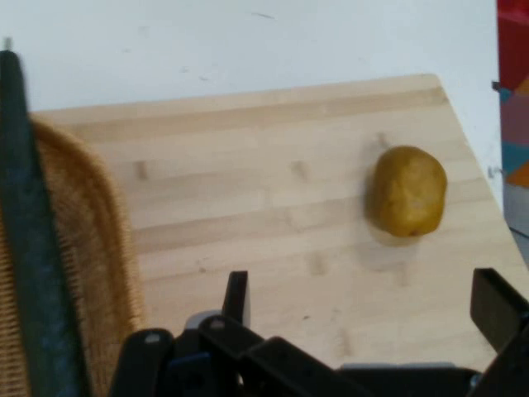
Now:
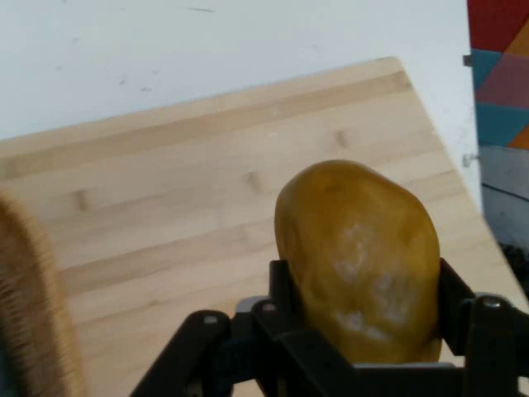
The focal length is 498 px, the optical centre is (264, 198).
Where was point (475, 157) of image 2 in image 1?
[499, 170]
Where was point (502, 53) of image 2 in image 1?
[512, 92]
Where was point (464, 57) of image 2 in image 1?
[493, 83]
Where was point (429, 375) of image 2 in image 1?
on the gripper
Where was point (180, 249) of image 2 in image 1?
[231, 223]
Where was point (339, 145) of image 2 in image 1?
[380, 146]
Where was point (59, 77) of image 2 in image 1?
[123, 59]
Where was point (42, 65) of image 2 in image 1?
[109, 46]
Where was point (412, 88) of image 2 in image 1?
[449, 103]
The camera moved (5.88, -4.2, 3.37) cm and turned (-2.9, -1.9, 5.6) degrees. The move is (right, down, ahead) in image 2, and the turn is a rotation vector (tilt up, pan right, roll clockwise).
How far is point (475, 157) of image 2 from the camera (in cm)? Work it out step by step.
Match in image 1: (499, 170)
Lens distortion: small
With the camera's turn undone = (499, 170) rotated by (2.9, 1.9, -5.6) degrees = (516, 120)
Shift in x = 516 − 475 = 41 px
Pixels from centre = 516 − 264 = 252 px
Depth = (focal length × move right − pixels from centre × move ahead) ÷ shift = (498 × 5.88 − 252 × 3.37) ÷ 41 = (2928.24 − 849.24) ÷ 41 = 2079 ÷ 41 = 50.7 cm
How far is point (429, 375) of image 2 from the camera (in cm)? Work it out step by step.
Match in image 1: it moves with the camera, so can't triangulate
Estimated depth ≈ 10.9 cm
